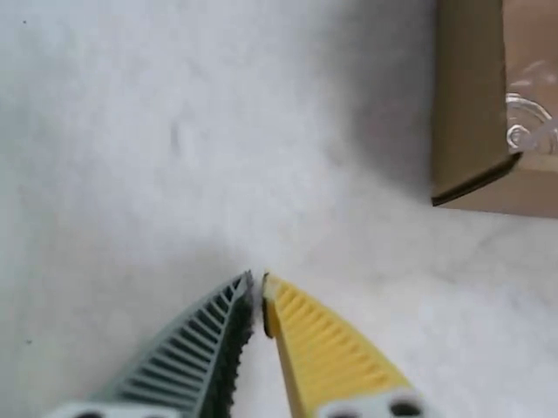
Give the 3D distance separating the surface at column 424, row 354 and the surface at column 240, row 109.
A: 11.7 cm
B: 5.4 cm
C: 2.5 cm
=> A
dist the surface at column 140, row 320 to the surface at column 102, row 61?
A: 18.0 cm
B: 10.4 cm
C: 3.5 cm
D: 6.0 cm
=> B
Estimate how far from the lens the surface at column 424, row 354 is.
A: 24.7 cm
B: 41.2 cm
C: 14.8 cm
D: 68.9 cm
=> C
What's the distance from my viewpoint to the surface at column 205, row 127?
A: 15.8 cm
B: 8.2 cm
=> A
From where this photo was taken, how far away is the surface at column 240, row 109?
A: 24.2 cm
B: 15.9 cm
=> B
